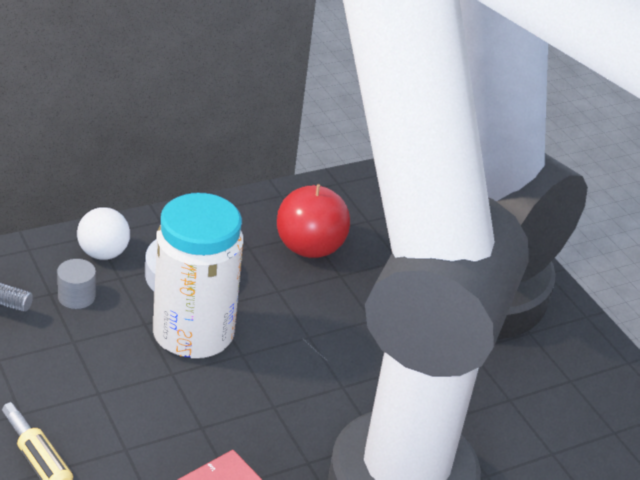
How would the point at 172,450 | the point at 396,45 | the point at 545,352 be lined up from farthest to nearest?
1. the point at 545,352
2. the point at 172,450
3. the point at 396,45

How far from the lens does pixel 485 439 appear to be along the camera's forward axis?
37.50 inches

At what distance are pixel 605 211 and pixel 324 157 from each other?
0.548 meters

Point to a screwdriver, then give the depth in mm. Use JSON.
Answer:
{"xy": [37, 448], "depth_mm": 874}

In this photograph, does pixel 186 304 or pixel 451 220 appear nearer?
pixel 451 220

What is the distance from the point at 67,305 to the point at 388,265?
0.356 meters

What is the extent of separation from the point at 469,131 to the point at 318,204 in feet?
1.207

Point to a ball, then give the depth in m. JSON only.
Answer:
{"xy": [103, 233], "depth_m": 1.033}

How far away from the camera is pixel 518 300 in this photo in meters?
1.027

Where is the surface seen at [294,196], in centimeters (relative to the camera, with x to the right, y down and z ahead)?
(-2.1, -3.7, 107.1)

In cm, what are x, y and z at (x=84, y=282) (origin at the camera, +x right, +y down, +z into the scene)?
(-18.5, 3.3, 99.8)

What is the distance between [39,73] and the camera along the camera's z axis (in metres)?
1.366

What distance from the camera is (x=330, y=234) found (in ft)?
3.481

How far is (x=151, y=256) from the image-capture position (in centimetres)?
104.2

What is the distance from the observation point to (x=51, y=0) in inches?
51.88

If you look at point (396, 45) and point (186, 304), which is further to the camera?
point (186, 304)

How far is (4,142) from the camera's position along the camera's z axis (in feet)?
4.592

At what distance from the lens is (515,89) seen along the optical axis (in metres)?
0.876

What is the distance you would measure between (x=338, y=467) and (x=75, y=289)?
26.8 centimetres
